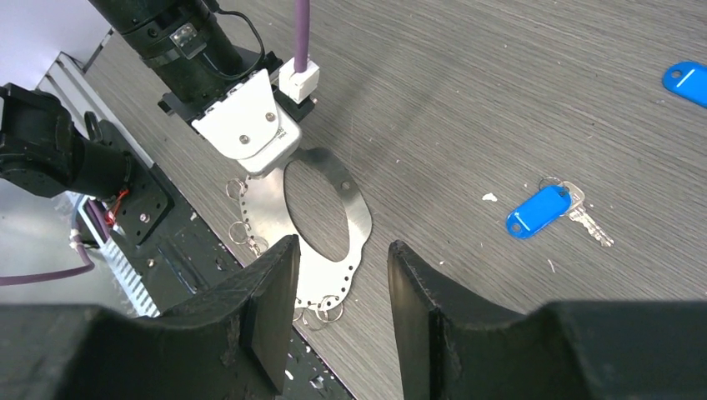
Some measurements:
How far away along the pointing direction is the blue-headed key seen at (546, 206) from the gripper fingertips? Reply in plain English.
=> Moving straight along its axis, the tool tip reaches the level of the blue-headed key seen at (546, 206) after 82 millimeters.
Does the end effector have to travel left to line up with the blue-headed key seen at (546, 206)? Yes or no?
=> no
